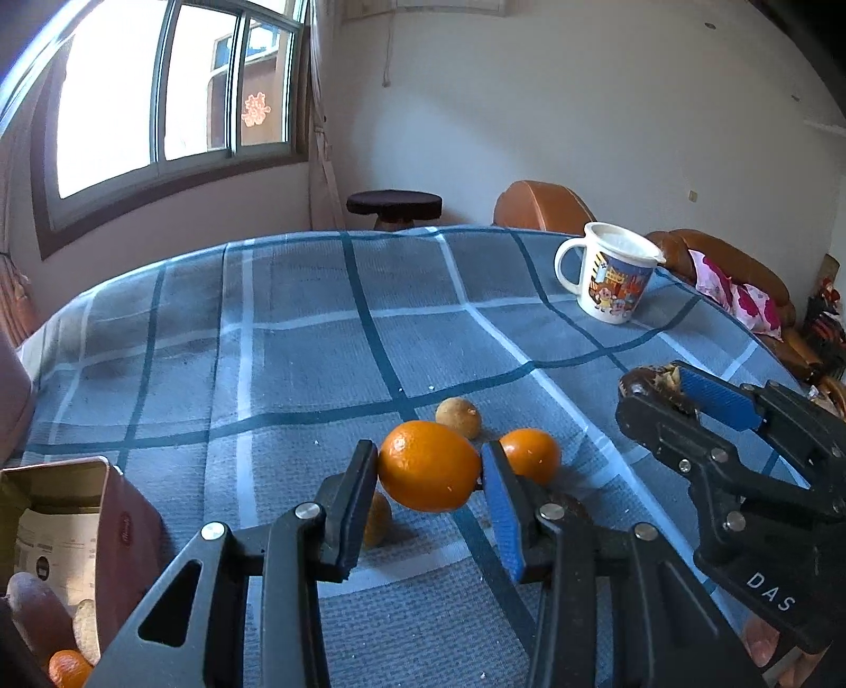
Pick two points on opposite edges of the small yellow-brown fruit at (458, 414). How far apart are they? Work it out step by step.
True span ≈ 2.9 cm
Edge pixels: (439, 404), (483, 428)
Apparent span = √((483 - 439)² + (428 - 404)²) = 50 px
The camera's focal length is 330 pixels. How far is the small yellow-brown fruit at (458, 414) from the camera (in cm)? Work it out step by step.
Depth = focal length × true span / apparent span = 330 × 2.9 / 50 = 19.1 cm
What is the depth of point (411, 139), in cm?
195.0
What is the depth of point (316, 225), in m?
2.144
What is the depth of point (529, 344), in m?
0.275
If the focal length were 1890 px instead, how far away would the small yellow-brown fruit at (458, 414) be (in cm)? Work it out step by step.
Depth = focal length × true span / apparent span = 1890 × 2.9 / 50 = 109.6 cm
